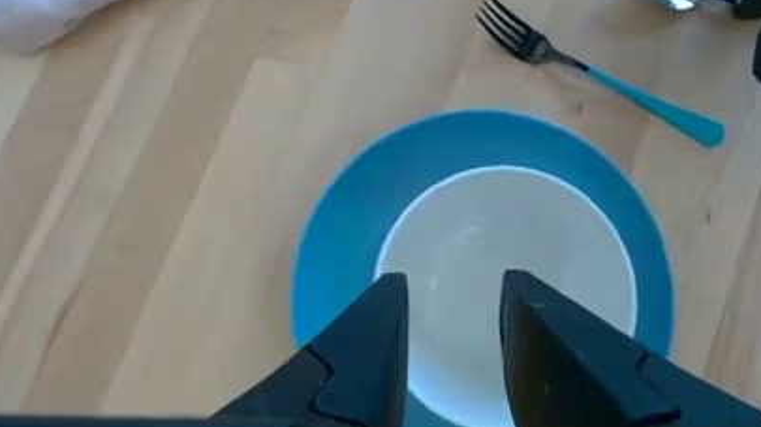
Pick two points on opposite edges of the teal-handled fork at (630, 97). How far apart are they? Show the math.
True size: about 20.1 cm
Endpoints: (480, 13), (716, 145)
Size in pixels = sqrt((716 - 480)^2 + (145 - 13)^2) = 270 px
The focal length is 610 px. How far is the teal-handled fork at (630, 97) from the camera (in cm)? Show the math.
Distance = focal length * true size / size in pixels = 610 * 20.1 / 270 = 45.4 cm
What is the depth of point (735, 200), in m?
0.447
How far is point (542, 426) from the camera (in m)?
0.078
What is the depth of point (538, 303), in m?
0.089
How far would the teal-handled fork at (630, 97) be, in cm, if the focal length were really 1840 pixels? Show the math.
Distance = focal length * true size / size in pixels = 1840 * 20.1 / 270 = 137.0 cm
